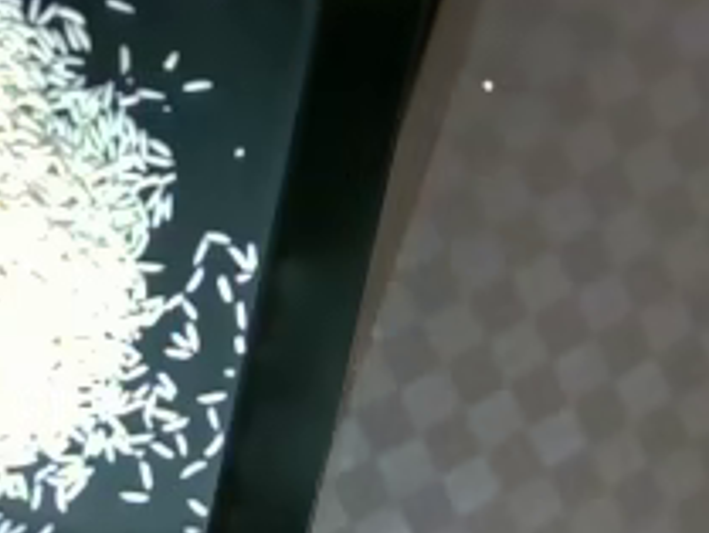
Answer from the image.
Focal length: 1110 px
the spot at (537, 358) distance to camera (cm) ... 28.2
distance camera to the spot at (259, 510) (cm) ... 25.4
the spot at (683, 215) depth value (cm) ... 29.0
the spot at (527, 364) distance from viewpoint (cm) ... 28.1
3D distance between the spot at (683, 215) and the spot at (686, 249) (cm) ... 0.8
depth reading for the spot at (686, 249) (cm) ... 29.2
